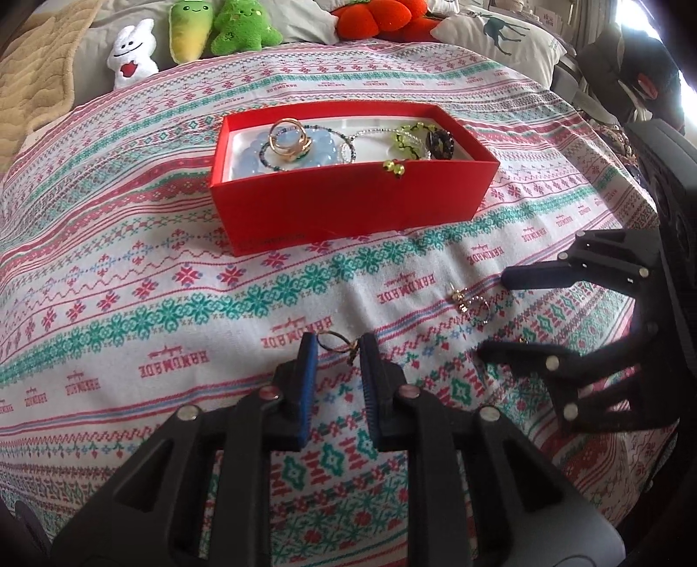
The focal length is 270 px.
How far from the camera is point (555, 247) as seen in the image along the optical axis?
18.1 cm

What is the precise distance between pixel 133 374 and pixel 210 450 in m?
0.08

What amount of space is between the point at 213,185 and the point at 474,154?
17.2 cm

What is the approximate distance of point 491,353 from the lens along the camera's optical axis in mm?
122

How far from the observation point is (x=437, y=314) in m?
0.14

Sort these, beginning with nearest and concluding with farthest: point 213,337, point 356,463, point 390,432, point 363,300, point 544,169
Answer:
point 390,432
point 356,463
point 213,337
point 363,300
point 544,169

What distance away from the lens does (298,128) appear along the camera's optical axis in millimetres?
155

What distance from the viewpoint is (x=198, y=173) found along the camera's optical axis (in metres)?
0.19

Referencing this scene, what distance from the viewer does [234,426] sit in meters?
0.06

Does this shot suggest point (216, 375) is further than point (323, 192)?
No

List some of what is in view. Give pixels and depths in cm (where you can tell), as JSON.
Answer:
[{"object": "gold ring", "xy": [334, 339]}, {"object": "patterned cloth", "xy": [130, 279], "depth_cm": 12.7}]

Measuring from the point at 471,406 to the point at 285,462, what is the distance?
0.09 metres

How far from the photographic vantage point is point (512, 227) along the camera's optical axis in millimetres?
183

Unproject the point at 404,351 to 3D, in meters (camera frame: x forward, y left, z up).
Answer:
(0.131, -0.035, -0.039)

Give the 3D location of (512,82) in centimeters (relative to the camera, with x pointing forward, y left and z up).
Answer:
(32.6, -33.3, 36.5)

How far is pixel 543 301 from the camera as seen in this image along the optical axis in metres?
0.15

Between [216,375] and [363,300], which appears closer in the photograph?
[216,375]

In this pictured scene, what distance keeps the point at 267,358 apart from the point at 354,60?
44.6 centimetres
